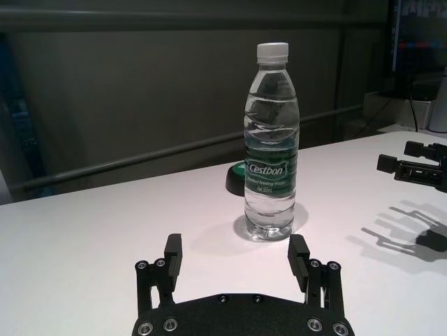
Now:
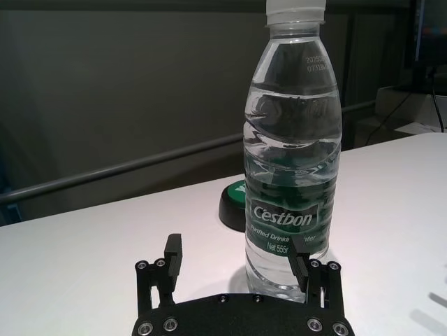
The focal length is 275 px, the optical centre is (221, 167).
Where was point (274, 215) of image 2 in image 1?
[261, 169]
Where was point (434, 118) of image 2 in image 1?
[411, 120]
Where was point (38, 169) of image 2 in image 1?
[71, 158]
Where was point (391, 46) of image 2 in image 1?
[378, 56]
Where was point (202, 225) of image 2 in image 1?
[214, 192]
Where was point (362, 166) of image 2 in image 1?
[336, 155]
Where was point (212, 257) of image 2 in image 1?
[222, 210]
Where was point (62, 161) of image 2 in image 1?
[90, 152]
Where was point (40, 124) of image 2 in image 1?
[74, 120]
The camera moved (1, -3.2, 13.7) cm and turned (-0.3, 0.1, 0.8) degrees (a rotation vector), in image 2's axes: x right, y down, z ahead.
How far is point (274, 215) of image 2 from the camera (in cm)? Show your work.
In image 1: (261, 169)
Lens distortion: small
With the camera's turn undone = (261, 169) rotated by (0.3, -0.1, -0.8) degrees = (261, 167)
Disparity in y = 167 − 215 = -48 px
Pixels from centre = 167 − 167 = 0 px
Depth = (focal length × move down − pixels from centre × move ahead) ÷ disparity = (275 × (-3.2) − 0 × 13.7) ÷ (-48) = (-880 − 0) ÷ (-48) = -880 ÷ (-48) = 18.3 cm
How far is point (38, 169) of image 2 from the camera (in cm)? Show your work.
In image 1: (71, 158)
Lens distortion: small
With the camera's turn undone = (71, 158) rotated by (0.3, -0.1, -0.8) degrees = (70, 159)
Disparity in x = 70 − 38 = 32 px
Pixels from centre = 70 − 221 = -151 px
Depth = (focal length × move right − pixels from centre × move ahead) ÷ disparity = (275 × 1 − (-151) × 13.7) ÷ 32 = (275 − (-2068.7)) ÷ 32 = 2343.7 ÷ 32 = 73.2 cm
